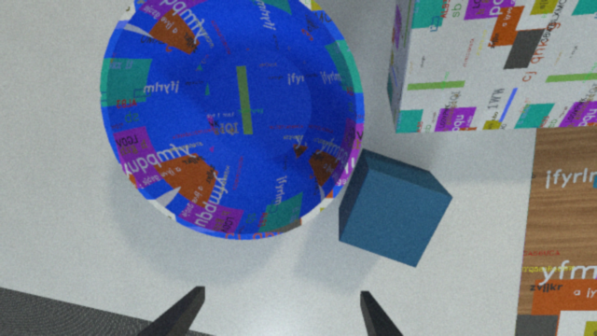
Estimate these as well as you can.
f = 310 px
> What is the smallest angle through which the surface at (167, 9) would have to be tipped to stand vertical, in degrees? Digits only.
12
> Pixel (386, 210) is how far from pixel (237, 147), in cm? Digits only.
9.5
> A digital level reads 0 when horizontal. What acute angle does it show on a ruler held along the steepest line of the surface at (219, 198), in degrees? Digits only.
68
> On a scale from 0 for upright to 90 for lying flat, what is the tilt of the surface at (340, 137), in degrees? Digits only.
20
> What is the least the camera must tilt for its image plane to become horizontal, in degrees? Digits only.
19
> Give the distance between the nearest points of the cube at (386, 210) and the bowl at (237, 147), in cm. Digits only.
1.2
